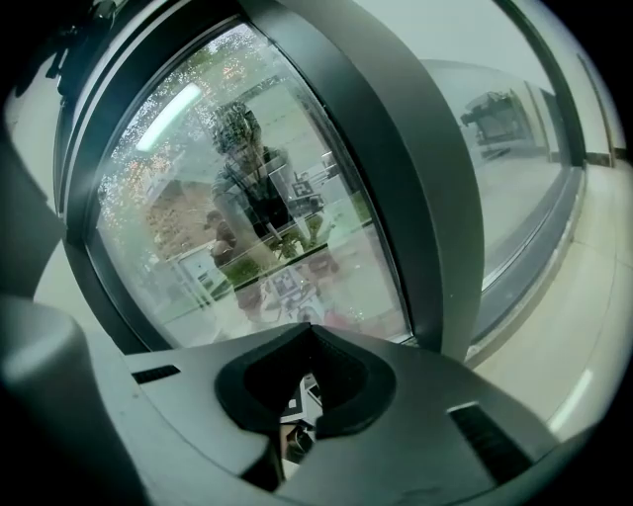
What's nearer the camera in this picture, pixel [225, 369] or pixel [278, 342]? Pixel [225, 369]
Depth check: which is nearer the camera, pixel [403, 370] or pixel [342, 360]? Pixel [403, 370]
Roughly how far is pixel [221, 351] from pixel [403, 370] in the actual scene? 82 millimetres
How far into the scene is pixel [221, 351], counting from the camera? 58 millimetres
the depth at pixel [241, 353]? 59 millimetres
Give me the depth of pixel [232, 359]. 53 millimetres
